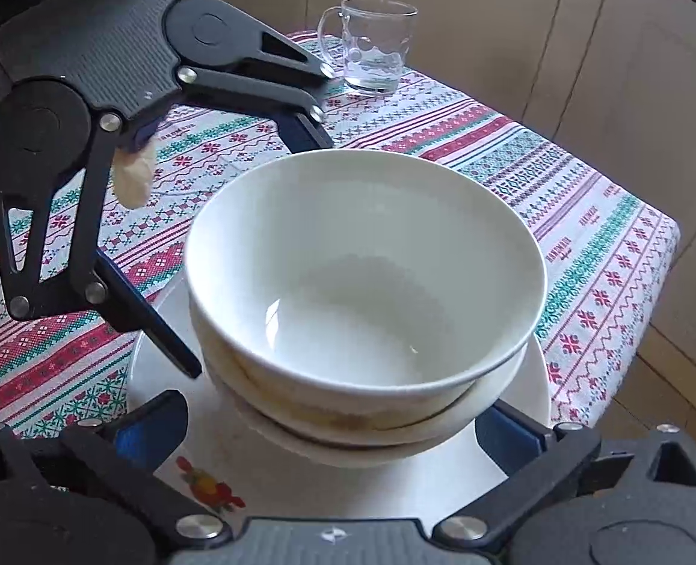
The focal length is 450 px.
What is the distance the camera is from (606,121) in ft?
2.509

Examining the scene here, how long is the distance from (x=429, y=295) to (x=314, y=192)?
2.03 inches

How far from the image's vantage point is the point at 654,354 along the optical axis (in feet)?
2.966

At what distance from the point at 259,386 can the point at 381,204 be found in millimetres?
78

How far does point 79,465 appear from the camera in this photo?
0.232 ft

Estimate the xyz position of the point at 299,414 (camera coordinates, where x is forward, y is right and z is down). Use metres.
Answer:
(0.100, -0.011, 0.030)

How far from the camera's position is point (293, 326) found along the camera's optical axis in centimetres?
14.5

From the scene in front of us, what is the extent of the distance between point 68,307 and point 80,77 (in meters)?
0.086

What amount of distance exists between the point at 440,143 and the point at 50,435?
1.247 ft

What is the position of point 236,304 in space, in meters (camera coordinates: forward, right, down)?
(0.136, -0.035, 0.007)

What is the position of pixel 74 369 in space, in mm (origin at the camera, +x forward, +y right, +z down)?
(210, -150, 47)

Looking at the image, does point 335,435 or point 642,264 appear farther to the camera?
point 642,264

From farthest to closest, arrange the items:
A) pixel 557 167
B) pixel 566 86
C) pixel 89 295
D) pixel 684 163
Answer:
pixel 566 86, pixel 684 163, pixel 557 167, pixel 89 295

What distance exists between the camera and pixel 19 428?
0.591 feet

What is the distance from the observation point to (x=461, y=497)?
0.156 m

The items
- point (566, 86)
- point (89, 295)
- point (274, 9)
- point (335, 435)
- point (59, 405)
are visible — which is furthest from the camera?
point (274, 9)

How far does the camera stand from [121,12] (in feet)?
0.460

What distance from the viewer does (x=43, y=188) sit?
12.5 cm

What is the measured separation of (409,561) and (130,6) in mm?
201

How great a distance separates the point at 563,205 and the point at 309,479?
317 millimetres

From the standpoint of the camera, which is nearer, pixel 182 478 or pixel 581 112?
pixel 182 478

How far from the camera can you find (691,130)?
24.79 inches

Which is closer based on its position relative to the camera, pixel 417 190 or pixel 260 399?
pixel 260 399
